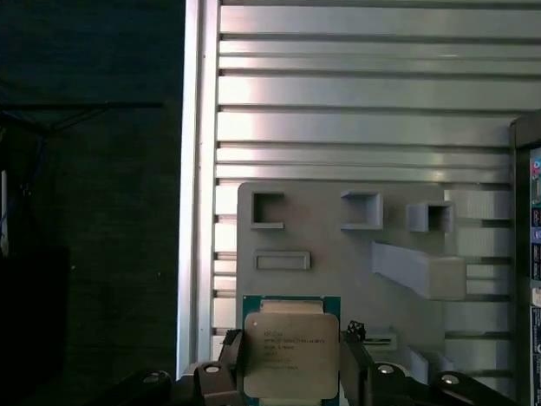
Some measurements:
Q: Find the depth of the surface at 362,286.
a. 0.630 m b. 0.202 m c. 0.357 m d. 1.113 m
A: c
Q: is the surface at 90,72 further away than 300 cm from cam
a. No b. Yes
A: a
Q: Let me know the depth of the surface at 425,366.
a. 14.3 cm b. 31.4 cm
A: b
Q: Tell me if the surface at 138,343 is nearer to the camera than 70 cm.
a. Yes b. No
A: b
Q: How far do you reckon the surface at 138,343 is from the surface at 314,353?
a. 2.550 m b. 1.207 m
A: b
